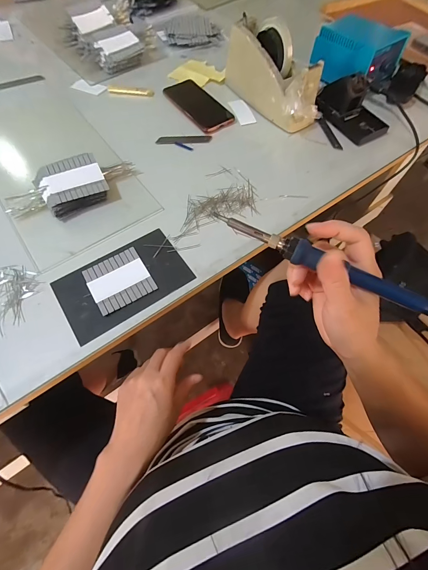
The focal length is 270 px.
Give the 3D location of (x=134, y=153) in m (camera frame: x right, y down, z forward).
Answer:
(-0.141, -0.235, 0.488)

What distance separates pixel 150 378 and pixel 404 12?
1149 mm

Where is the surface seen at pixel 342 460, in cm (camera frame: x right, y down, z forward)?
(12.5, 17.1, 26.8)

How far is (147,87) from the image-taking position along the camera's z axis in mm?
581

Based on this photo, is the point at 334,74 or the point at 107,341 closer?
the point at 107,341

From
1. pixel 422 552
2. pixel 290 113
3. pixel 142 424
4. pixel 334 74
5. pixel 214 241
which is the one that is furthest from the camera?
pixel 334 74

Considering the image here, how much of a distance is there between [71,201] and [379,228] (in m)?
1.574

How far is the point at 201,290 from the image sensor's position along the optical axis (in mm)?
384

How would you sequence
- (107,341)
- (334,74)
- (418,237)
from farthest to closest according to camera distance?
(418,237) > (334,74) > (107,341)

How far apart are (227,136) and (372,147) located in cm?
27.5

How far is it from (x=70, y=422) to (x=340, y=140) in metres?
0.714

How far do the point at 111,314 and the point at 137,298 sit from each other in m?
0.038

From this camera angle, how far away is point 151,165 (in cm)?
47.8

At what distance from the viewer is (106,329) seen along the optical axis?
35.1 cm

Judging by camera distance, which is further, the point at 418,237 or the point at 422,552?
the point at 418,237

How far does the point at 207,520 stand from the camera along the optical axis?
0.276 m

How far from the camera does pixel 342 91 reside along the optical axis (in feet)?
1.690

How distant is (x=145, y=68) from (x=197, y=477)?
76.8cm

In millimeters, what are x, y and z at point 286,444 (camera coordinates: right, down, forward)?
(67, 149, 256)

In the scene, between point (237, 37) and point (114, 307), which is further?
point (237, 37)

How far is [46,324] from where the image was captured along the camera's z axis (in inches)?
13.84

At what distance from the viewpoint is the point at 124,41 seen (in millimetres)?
592

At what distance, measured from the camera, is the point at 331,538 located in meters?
0.211
